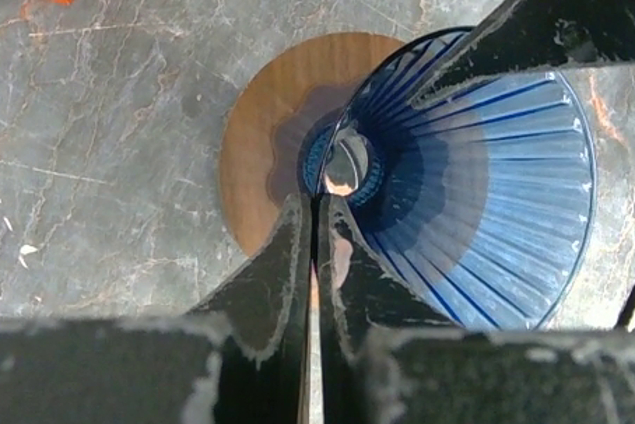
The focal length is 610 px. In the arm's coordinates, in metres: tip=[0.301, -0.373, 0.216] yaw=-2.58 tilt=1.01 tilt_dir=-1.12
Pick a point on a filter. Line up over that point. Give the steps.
Filter: at (460, 174)
Spot straight below the gripper: (258, 201)
Error right in the image ≈ 0.050 m
Error up in the image ≈ 0.009 m
Image right, in the arm's axes = (cos(yaw), sin(yaw)) = (cos(-2.58), sin(-2.58)) = (-0.846, -0.533)
Image up, in the arm's axes = (-sin(yaw), cos(yaw)) = (0.533, -0.846)
Move = error right * image right + error up * image up = 0.050 * (-0.846, -0.533) + 0.009 * (0.533, -0.846) = (-0.038, -0.034) m
New position = tip + move = (0.301, -0.373) + (-0.038, -0.034) = (0.263, -0.407) m
Length of the move = sqrt((-0.038)^2 + (-0.034)^2) = 0.051 m
Lined up before moving (within 0.02 m)? 0.051 >= 0.02, so no
